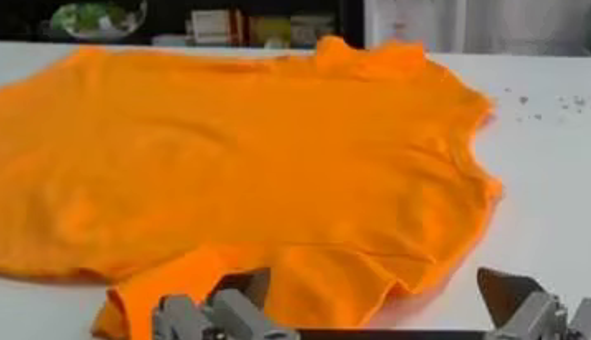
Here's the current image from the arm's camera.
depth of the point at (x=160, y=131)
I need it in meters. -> The camera is 0.53 m from the point at (x=160, y=131).
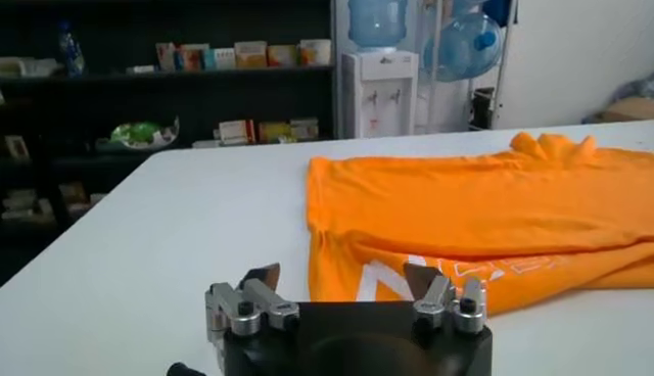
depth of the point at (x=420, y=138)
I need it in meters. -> The camera is 0.63 m from the point at (x=420, y=138).
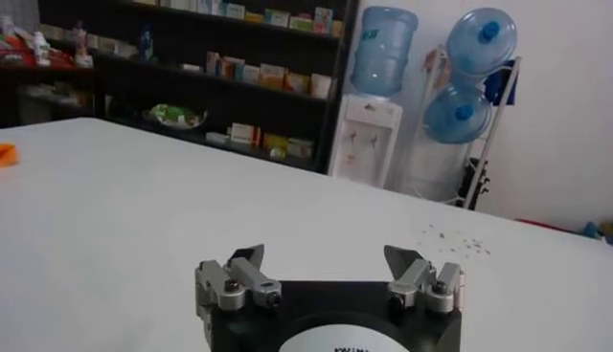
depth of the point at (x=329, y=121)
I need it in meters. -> The camera is 1.94 m from the point at (x=329, y=121).
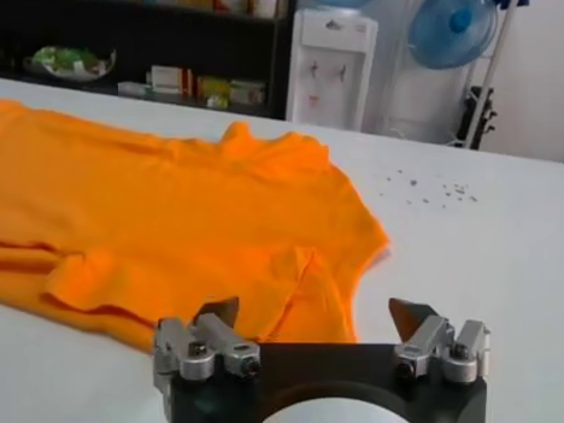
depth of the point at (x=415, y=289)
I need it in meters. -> The camera is 0.31 m from the point at (x=415, y=289).
